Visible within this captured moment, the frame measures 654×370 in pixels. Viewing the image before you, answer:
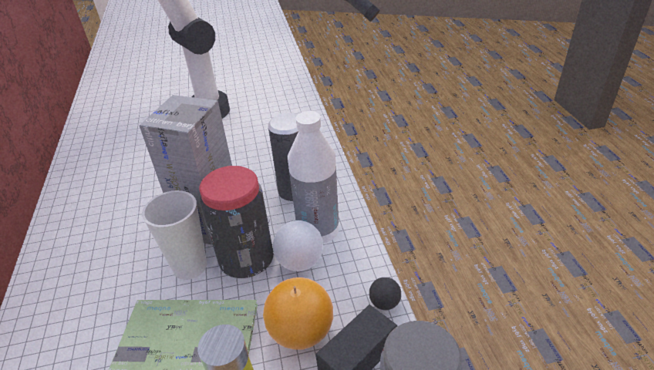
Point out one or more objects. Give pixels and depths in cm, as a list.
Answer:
- ball [385, 293]: 57.9 cm
- jar [237, 220]: 58.0 cm
- cup [178, 235]: 59.5 cm

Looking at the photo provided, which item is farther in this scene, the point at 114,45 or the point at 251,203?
the point at 114,45

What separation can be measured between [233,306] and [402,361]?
10.78 inches

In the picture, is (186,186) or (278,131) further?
(278,131)

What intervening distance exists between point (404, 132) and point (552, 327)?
3.954 ft

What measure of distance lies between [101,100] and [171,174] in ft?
1.74

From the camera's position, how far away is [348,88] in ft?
9.36

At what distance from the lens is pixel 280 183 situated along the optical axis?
0.74 metres

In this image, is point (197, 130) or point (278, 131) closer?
point (197, 130)

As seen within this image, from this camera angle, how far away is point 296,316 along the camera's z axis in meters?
0.52

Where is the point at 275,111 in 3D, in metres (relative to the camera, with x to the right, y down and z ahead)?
(-0.103, -0.147, 0.977)

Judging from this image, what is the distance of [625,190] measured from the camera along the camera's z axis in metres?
2.06

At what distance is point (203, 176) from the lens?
0.63 metres

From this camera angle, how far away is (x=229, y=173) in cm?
60.4

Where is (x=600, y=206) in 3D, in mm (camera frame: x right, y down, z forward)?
(1115, 90, 1993)

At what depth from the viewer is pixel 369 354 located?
517 millimetres

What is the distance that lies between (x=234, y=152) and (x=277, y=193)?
5.74 inches

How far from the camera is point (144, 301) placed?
62.2 cm
